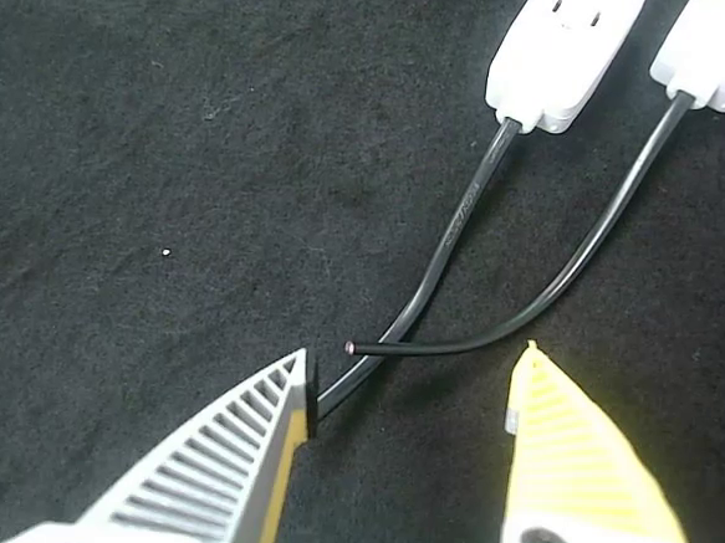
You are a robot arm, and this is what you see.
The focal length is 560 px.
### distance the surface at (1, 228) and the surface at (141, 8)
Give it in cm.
They're about 9.4 cm apart.

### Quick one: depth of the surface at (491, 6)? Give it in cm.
It's roughly 19.1 cm from the lens.

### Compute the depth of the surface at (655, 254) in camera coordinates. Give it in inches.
Around 6.4 in.

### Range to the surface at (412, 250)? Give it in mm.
I'd estimate 170 mm.

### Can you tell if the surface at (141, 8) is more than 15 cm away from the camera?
Yes

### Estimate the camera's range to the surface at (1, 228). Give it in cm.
18.6 cm or so.

